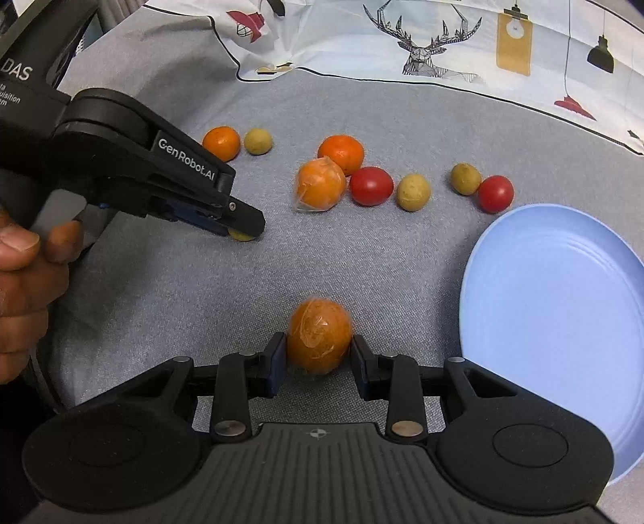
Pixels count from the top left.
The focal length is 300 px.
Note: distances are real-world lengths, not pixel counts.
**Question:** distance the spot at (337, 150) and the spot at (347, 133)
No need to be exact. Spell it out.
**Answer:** Seven centimetres.

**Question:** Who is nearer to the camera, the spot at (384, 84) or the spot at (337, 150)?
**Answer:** The spot at (337, 150).

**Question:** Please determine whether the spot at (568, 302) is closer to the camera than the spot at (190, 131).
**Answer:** Yes.

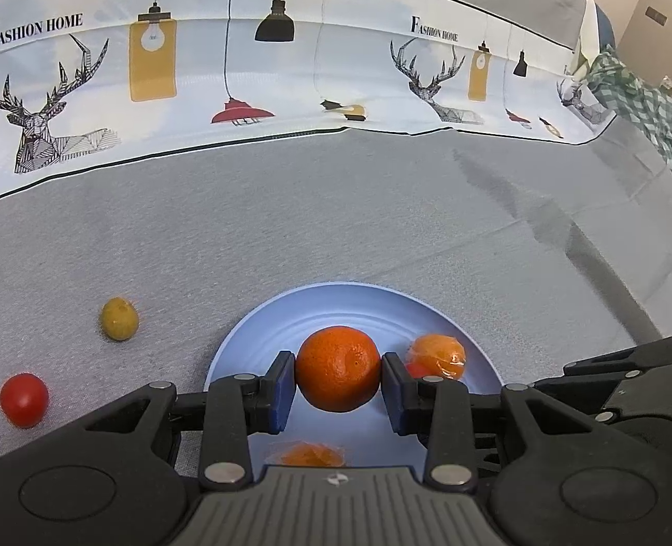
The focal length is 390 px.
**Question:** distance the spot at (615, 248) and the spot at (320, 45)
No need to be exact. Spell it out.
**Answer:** Fifty-five centimetres.

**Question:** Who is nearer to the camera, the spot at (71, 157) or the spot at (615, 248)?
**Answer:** The spot at (71, 157).

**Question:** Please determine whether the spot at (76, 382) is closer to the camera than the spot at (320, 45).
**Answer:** Yes.

